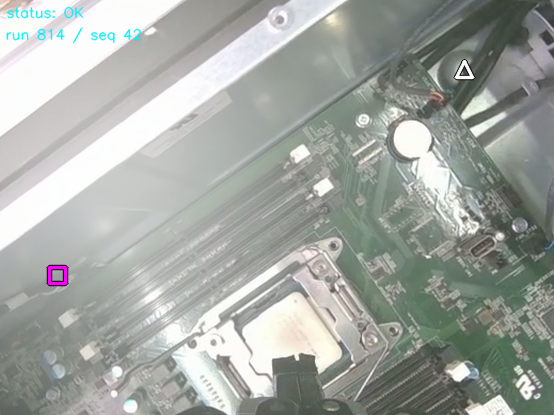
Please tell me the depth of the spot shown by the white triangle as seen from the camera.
24.2 cm, roughly.

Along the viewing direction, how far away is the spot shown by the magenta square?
It's 20.0 cm away.

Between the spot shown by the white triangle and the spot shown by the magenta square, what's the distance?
About 24.3 cm apart.

